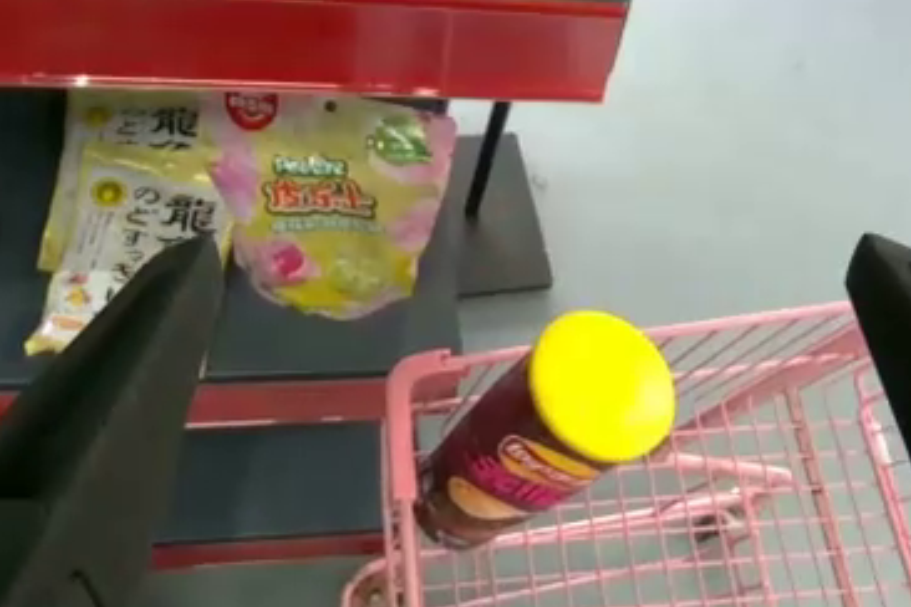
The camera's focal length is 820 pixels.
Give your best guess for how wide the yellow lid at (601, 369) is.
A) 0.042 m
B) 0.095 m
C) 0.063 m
C
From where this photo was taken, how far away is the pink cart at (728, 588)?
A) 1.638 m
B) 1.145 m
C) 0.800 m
B
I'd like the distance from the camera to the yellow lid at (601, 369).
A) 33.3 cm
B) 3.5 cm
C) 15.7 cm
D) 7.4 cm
A
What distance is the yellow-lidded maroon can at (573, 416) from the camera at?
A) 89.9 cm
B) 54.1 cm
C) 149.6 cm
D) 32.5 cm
D
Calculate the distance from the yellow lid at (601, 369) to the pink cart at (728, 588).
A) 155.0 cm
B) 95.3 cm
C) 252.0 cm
B
